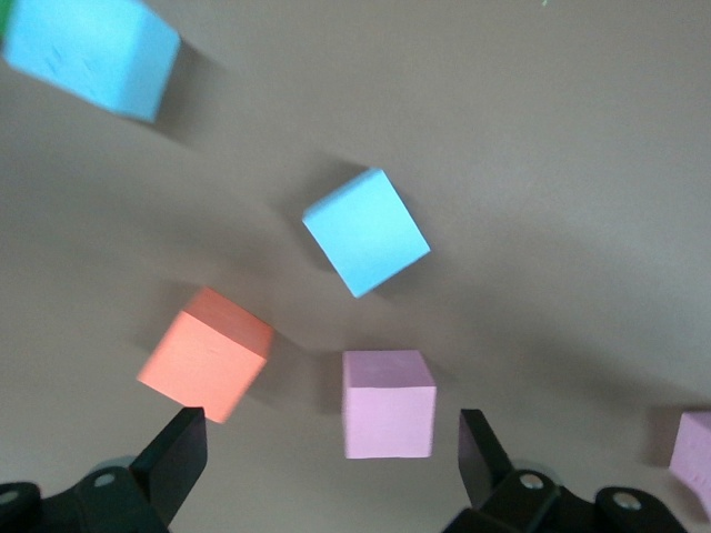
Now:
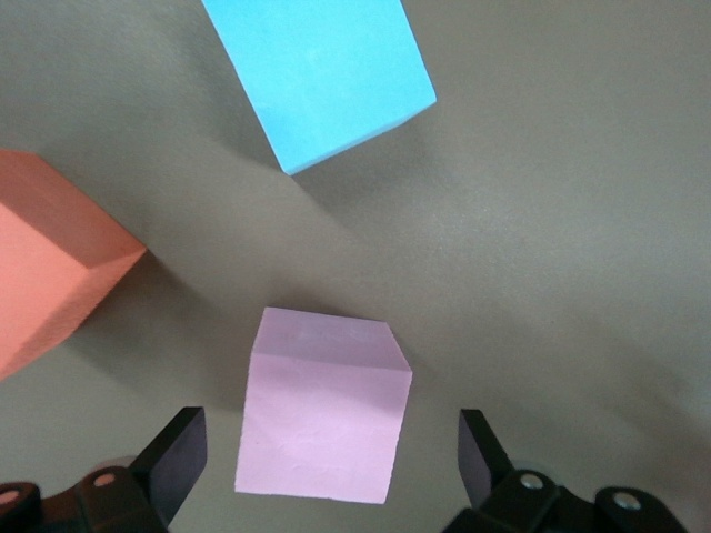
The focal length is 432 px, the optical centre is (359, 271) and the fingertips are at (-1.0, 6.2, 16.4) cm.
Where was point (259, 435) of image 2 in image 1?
[357, 428]
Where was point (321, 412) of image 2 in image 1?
[388, 414]
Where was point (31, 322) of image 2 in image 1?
[236, 389]
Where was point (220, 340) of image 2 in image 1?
[320, 373]
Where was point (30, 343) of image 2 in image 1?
[236, 399]
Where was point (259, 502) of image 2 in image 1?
[361, 462]
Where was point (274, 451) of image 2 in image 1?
[366, 436]
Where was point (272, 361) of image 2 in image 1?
[358, 390]
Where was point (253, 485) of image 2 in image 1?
[358, 454]
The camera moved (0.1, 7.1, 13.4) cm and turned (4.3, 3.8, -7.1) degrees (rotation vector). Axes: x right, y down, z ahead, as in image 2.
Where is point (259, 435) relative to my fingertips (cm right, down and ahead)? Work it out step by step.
Same point in image 1: (357, 428)
Lens distortion: small
Without the rotation = (357, 428) rotated by (-4.3, -3.8, 7.1) degrees = (306, 463)
Disparity in x = 306 - 259 = 47 px
Pixels from centre = 306 - 359 = -53 px
Depth = (focal length · move right - pixels from centre · move ahead) / disparity = (432 · 0.1 - (-53) · 13.4) / 47 = (43.2 - (-710.2)) / 47 = 753.4 / 47 = 16.0 cm
Right of the camera = (x - centre x) · depth / focal length = (259 - 359) · 16.0 / 432 = -3.7 cm
Down from the camera = (y - centre y) · depth / focal length = (435 - 271) · 16.0 / 432 = 6.1 cm
From the fingertips = (right, down, depth) - fingertips = (-3.7, 6.1, 16.0) - (-1.0, 6.2, 16.4) = (-2.7, -0.1, -0.4) cm
Between the fingers? maybe
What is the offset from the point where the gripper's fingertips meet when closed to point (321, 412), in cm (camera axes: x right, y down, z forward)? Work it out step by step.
Same point in image 1: (388, 414)
Lens distortion: small
Without the rotation = (388, 414) rotated by (-4.3, -3.8, 7.1) degrees = (339, 452)
Disparity in y = 452 - 412 = 40 px
Pixels from centre = 452 - 271 = 181 px
Depth = (focal length · move down - pixels from centre · move ahead) / disparity = (432 · 7.1 - 181 · 13.4) / 40 = (3067.2 - 2425.4) / 40 = 641.8 / 40 = 16.0 cm
Right of the camera = (x - centre x) · depth / focal length = (321 - 359) · 16.0 / 432 = -1.4 cm
Down from the camera = (y - centre y) · depth / focal length = (412 - 271) · 16.0 / 432 = 5.2 cm
From the fingertips = (right, down, depth) - fingertips = (-1.4, 5.2, 16.0) - (-1.0, 6.2, 16.4) = (-0.4, -1.0, -0.4) cm
Between the fingers? yes
